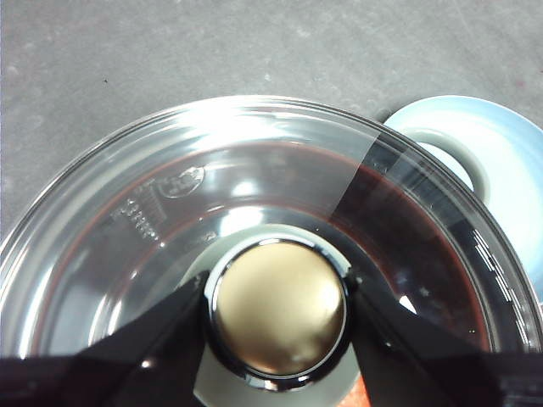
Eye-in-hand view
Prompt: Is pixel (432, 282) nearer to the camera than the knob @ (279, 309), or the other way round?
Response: The knob @ (279, 309)

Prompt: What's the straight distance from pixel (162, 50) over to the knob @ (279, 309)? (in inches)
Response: 14in

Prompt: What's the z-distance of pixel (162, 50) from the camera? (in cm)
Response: 39cm

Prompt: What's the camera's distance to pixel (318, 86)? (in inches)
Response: 15in

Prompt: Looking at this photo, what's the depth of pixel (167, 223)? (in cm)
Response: 19cm

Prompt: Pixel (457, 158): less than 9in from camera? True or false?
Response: False

